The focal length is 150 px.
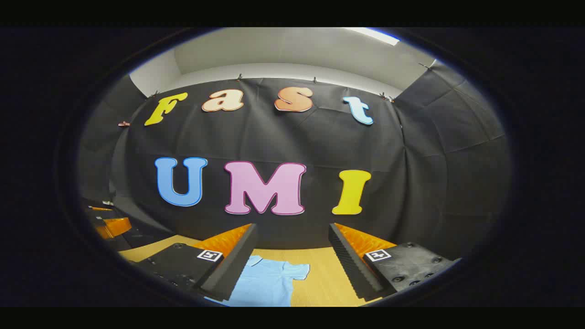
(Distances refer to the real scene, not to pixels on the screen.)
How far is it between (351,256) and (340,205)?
63.2 centimetres

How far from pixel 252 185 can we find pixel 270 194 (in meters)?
0.092

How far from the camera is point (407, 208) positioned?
25.84 inches

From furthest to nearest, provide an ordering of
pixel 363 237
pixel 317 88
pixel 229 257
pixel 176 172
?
pixel 317 88
pixel 176 172
pixel 363 237
pixel 229 257

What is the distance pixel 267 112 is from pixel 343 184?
1.782 feet

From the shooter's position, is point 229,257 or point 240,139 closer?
point 229,257

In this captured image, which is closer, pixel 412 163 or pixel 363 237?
pixel 363 237

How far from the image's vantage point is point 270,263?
1.809 feet

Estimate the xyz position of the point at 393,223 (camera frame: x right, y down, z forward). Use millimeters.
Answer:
(621, 388, 690)

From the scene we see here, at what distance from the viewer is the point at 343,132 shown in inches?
26.85

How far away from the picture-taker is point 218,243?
92 mm

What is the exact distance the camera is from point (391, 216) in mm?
689

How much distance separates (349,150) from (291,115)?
1.128ft

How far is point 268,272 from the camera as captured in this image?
49.2 centimetres

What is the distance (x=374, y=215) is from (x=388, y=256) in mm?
776

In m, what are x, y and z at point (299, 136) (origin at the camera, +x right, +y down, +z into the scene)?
(0.029, -0.166, 0.658)

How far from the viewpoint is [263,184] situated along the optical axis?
2.066 feet

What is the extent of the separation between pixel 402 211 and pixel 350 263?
91.6cm

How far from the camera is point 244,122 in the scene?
63.7 cm

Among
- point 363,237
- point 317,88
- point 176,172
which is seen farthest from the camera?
point 317,88

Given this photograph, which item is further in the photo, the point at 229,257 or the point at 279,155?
the point at 279,155

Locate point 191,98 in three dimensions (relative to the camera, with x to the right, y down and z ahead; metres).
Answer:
(-0.590, -0.457, 0.596)

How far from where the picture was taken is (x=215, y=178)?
2.025 feet
